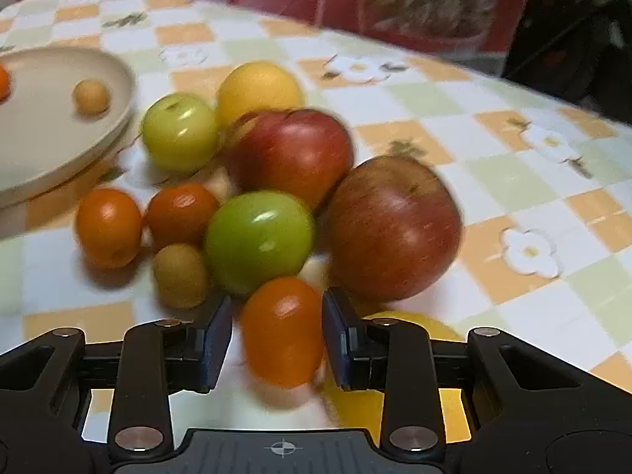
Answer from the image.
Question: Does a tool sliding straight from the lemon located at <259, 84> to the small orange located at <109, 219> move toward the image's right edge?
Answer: No.

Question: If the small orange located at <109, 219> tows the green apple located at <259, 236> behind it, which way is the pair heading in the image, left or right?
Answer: Left.

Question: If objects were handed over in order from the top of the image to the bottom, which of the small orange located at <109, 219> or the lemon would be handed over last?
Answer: The small orange.

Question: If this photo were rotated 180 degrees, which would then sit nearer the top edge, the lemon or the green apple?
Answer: The green apple.

